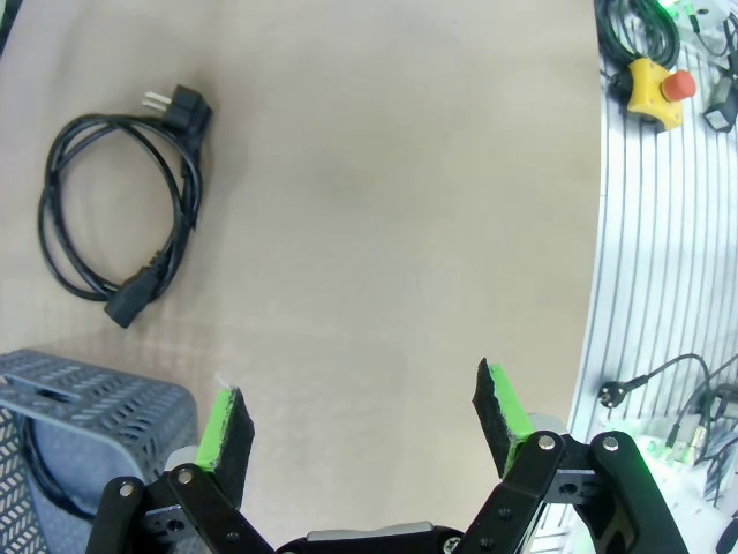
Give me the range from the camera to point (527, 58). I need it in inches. 12in.
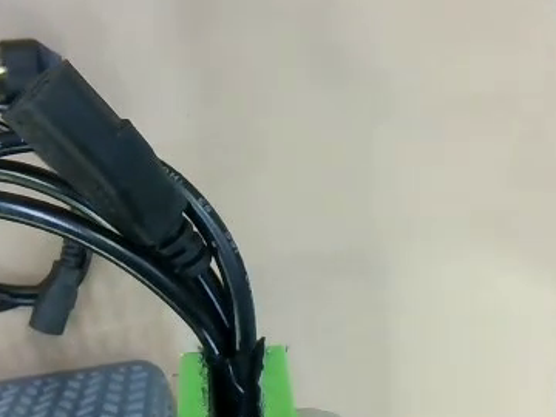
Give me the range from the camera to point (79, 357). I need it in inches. 14in.
